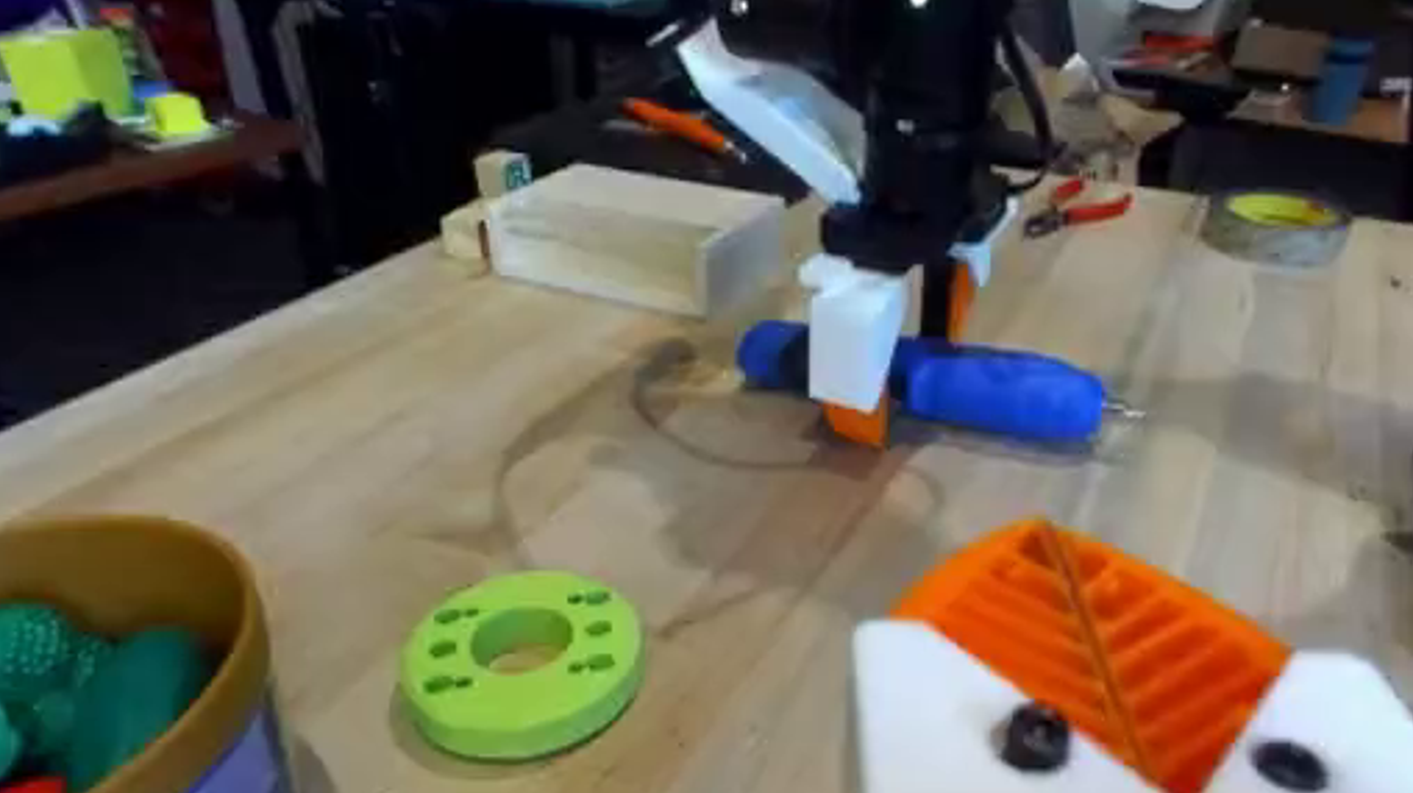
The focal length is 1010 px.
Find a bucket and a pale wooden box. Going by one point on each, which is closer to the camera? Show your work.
Bucket: at (90, 716), depth: about 28.0 cm
Pale wooden box: at (621, 240), depth: about 69.8 cm
Comparison: 28.0 < 69.8
Closer: bucket
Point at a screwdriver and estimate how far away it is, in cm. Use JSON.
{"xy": [994, 390], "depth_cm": 52.8}
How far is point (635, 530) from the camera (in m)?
0.48
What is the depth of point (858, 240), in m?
0.47
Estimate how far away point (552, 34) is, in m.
2.07
